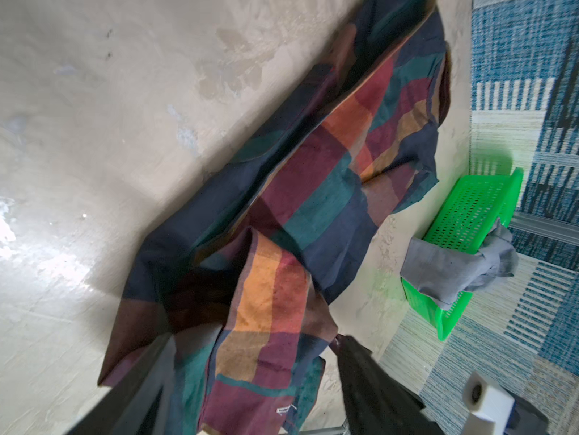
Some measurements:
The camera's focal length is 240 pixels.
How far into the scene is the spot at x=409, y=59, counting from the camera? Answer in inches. Roughly 12.2 in.
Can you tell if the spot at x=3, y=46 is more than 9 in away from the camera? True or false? False.
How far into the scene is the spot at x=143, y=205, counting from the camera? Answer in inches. Roughly 6.4 in.
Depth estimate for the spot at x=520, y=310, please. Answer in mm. Roughly 705 mm.
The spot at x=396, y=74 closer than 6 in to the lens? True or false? False.
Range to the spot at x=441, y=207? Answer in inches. Roughly 25.4 in.
